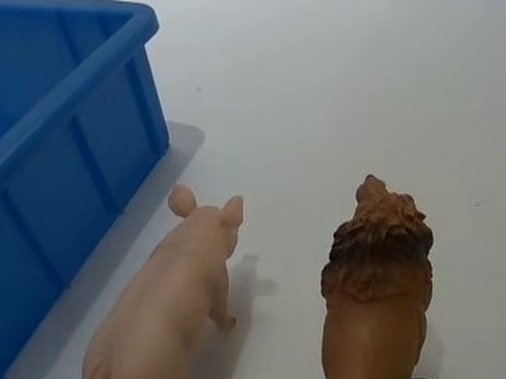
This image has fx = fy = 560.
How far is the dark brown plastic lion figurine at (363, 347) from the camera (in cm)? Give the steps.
Physical span ≈ 2.8 cm
Edge pixels: (322, 344), (420, 352)
Span in pixels = √((420 - 322)² + (352 - 344)²) = 98 px
Distance = focal length · physical span / span in pixels = 560 · 2.8 / 98 = 16.0 cm
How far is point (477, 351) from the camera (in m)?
0.210
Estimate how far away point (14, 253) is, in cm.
20.5
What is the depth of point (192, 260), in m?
0.184
